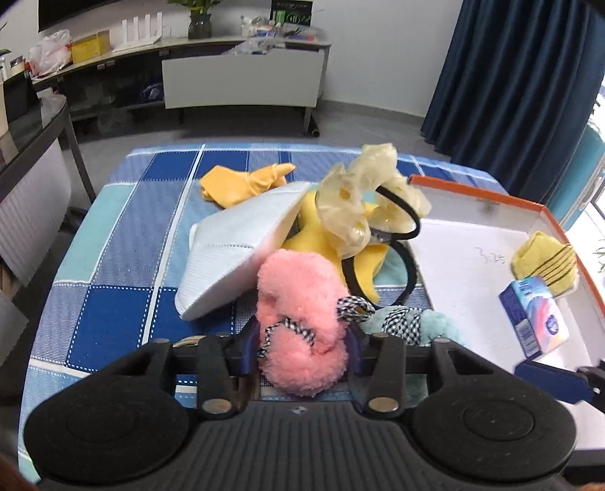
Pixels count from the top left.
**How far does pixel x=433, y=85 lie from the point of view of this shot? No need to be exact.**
Estimated at 133 centimetres.

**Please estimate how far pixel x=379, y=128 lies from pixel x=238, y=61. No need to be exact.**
About 89 centimetres, straight-line.

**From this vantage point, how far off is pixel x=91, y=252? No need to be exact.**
About 20 centimetres.

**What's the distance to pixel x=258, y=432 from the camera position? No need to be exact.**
Its depth is about 5 centimetres.

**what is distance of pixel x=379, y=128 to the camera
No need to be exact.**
142 centimetres.

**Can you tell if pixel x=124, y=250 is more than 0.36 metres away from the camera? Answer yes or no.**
no

